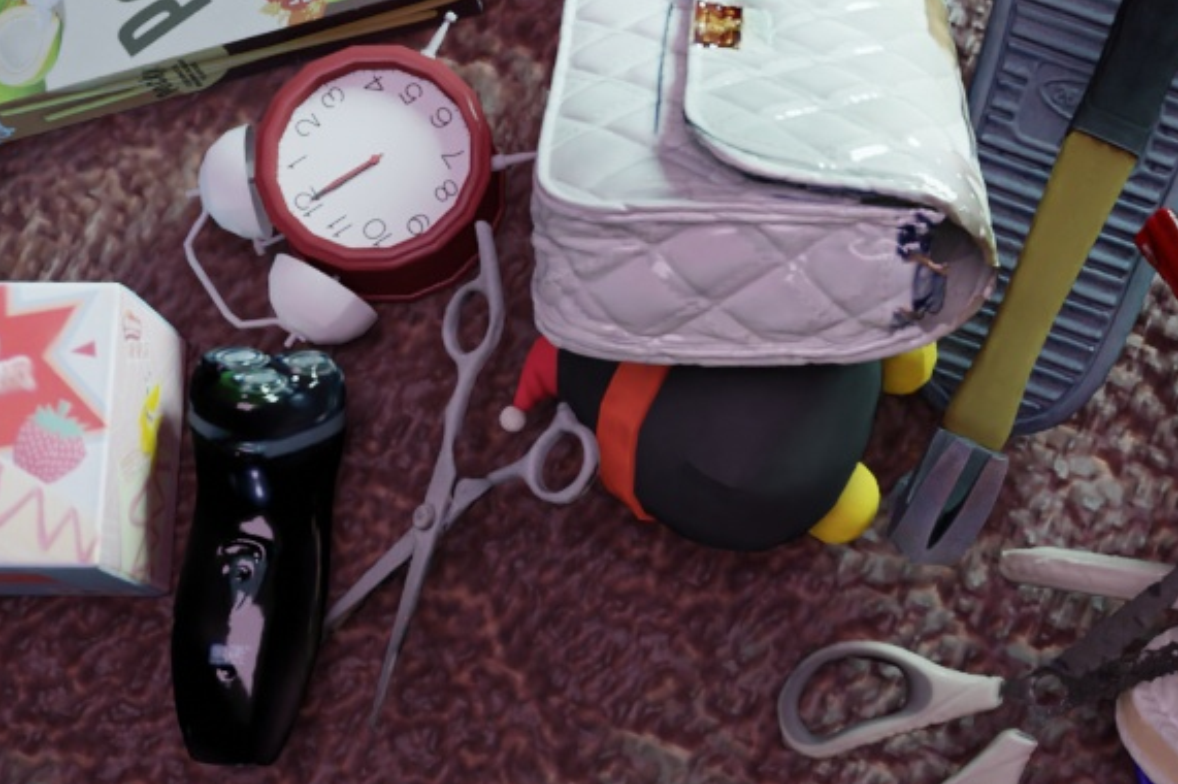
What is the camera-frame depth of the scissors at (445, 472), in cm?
63.0
